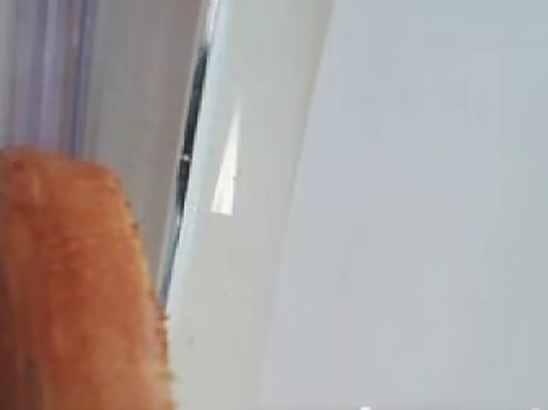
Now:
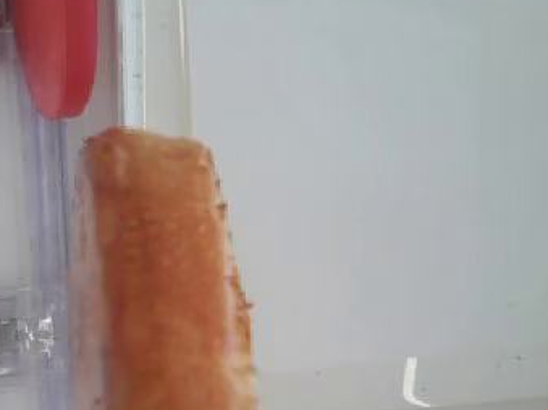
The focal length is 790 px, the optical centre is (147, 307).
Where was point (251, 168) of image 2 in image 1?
[419, 92]
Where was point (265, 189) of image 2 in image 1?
[432, 132]
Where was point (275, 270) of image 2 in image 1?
[407, 263]
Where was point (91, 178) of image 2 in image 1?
moved
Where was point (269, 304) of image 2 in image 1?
[381, 311]
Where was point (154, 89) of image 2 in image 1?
out of view
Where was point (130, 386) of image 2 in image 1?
moved
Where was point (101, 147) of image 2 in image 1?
moved
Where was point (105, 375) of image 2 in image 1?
moved
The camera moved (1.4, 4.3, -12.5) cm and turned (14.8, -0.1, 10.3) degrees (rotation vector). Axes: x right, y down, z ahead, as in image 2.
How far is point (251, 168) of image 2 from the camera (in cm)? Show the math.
Same point in image 1: (419, 92)
Lens distortion: small
Corrected for the turn = (419, 92) rotated by (-14.8, 0.1, -10.3) degrees = (386, 257)
Parallax in x = 386 − 251 = 135 px
Pixels from centre = 386 − 147 = 239 px
Depth = (focal length × move right − pixels from centre × move ahead) / parallax = (790 × 1.4 − 239 × (-12.5)) / 135 = (1106 − (-2987.5)) / 135 = 4093.5 / 135 = 30.3 cm
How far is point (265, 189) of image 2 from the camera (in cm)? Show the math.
Same point in image 1: (432, 132)
Lens distortion: small
Corrected for the turn = (432, 132) rotated by (-14.8, 0.1, -10.3) degrees = (408, 291)
Parallax in x = 408 − 265 = 143 px
Pixels from centre = 408 − 147 = 261 px
Depth = (focal length × move right − pixels from centre × move ahead) / parallax = (790 × 1.4 − 261 × (-12.5)) / 143 = (1106 − (-3262.5)) / 143 = 4368.5 / 143 = 30.5 cm
